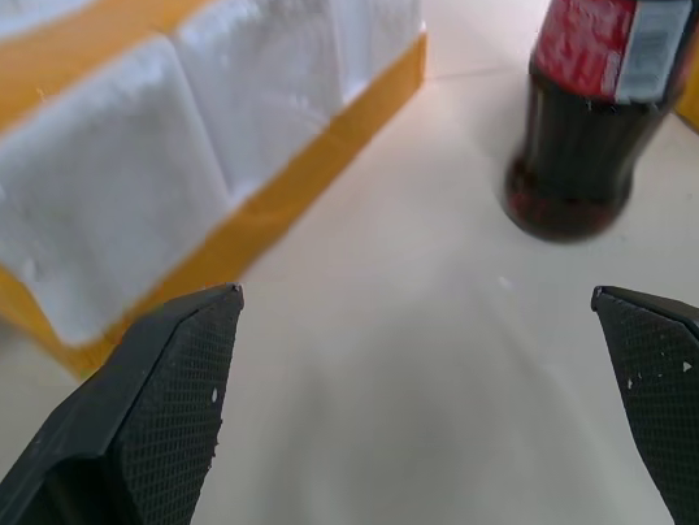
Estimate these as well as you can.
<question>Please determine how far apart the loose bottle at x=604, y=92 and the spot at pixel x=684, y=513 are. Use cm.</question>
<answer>About 14.6 cm</answer>
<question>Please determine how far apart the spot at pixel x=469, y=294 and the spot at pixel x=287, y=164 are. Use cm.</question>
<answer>About 9.5 cm</answer>
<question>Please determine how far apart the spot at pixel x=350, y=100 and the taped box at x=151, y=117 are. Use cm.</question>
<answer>About 10.9 cm</answer>
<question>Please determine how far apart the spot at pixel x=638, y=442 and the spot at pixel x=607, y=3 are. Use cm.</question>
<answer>About 13.7 cm</answer>
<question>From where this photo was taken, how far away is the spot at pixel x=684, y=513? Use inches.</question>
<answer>About 2.8 in</answer>
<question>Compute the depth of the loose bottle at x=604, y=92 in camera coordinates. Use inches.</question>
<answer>About 6.8 in</answer>
